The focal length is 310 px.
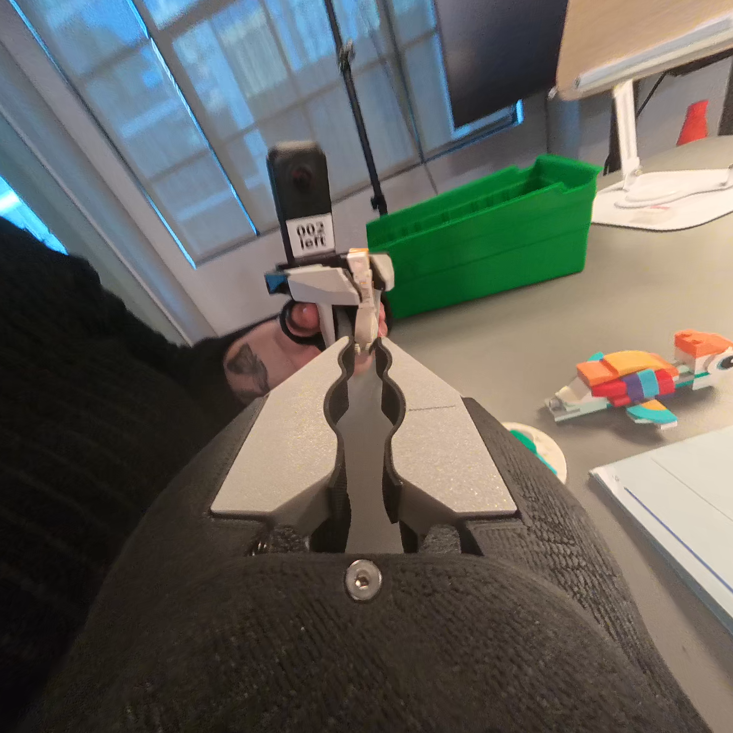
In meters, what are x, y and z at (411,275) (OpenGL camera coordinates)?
(0.055, 0.112, -0.377)

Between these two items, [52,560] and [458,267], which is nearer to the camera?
[52,560]

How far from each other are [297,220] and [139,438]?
0.206 metres

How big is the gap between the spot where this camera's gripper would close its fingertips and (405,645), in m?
0.122

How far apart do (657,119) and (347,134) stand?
2.082 m

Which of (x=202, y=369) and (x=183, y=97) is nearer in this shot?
(x=202, y=369)

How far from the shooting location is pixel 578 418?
207 millimetres

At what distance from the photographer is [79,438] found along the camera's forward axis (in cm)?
19.1

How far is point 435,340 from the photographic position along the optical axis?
0.348 metres

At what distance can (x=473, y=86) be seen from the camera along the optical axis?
111.5 centimetres

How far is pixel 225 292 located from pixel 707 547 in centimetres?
329.3

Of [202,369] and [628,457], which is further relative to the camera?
[202,369]

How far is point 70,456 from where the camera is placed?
18.2 cm

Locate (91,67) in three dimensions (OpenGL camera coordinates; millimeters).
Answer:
(-1942, 2115, -2171)

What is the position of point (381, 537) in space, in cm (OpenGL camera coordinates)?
(0.9, -10.6, -19.2)

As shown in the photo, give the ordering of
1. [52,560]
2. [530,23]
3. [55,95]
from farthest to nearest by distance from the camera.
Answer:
[55,95] > [530,23] > [52,560]

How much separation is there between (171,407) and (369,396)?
175 millimetres

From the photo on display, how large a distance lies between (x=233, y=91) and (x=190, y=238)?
1173 mm

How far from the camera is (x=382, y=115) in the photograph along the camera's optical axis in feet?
7.602

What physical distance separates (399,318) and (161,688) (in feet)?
1.336

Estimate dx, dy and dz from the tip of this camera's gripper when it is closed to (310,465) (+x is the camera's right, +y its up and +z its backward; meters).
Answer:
(-0.013, -0.037, 0.079)

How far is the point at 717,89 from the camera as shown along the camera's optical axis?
1.918m

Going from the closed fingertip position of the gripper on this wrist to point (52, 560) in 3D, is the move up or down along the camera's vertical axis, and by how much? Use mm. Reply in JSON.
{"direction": "down", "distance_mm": 114}

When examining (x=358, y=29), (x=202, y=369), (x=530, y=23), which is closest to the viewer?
(x=202, y=369)

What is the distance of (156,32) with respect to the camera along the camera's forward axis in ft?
6.820

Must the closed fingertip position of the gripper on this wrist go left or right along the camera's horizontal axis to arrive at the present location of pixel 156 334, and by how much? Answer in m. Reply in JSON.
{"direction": "left", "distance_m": 0.235}

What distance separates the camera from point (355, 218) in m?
2.619
